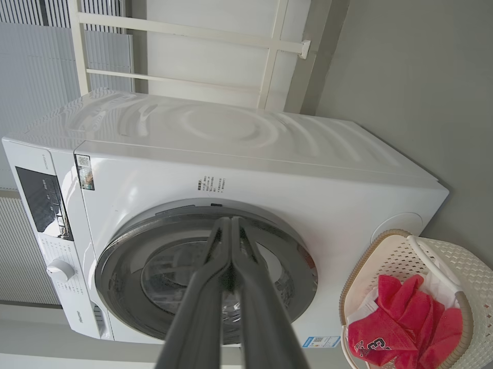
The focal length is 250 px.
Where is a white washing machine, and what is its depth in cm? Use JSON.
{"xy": [137, 164], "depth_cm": 41.6}
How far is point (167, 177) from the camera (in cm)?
42.8
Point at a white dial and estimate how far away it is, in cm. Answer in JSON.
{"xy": [60, 270], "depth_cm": 55.2}
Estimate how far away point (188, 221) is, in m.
0.420
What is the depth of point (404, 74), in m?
0.611
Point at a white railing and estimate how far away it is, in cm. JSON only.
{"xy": [272, 42], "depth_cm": 105.2}
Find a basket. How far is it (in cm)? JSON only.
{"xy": [402, 255], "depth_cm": 47.4}
